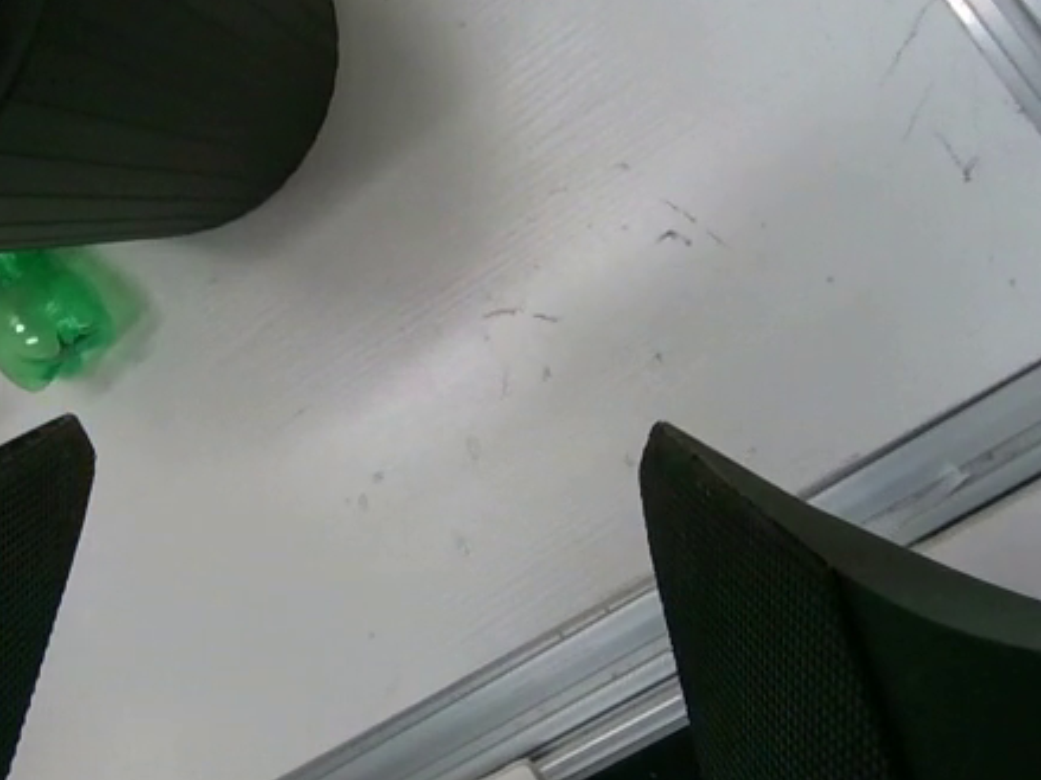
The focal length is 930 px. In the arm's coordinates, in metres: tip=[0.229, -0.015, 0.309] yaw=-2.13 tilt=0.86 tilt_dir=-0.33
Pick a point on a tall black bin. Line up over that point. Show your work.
Tall black bin: pixel (129, 86)
Where the gripper would land: (553, 338)
Offset right in the image ≈ -0.102 m
Offset up in the image ≈ 0.081 m
Image right, in the arm's axes = (cos(yaw), sin(yaw)) = (cos(-2.13), sin(-2.13)) = (-0.531, -0.848)
Image up, in the arm's axes = (-sin(yaw), cos(yaw)) = (0.848, -0.531)
Move = offset right × image right + offset up × image up = -0.102 × (-0.531, -0.848) + 0.081 × (0.848, -0.531) = (0.123, 0.043) m
Target = tip + move = (0.229, -0.015) + (0.123, 0.043) = (0.352, 0.028) m
Length of the move = √(0.123² + 0.043²) = 0.130 m
Lined up before the move (within 0.02 m)? 0.130 ≥ 0.02, so no
